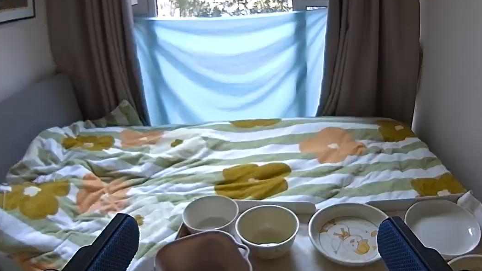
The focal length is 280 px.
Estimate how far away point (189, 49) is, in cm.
159.0
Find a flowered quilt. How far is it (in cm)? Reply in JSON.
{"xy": [214, 163], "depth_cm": 115.1}
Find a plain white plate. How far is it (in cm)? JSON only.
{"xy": [442, 228], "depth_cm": 49.5}
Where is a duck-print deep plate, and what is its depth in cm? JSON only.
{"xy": [347, 233], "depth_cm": 52.6}
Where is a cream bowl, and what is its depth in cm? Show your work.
Position in the image: (267, 231)
Endpoints: (235, 231), (298, 231)
Span in the image = 298 − 235 = 63 px
Actual span ≈ 11.5 cm
Depth = focal length × actual span ÷ span in the image = 280 × 11.5 ÷ 63 = 51.1 cm
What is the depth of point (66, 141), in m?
1.09
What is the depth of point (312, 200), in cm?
89.4
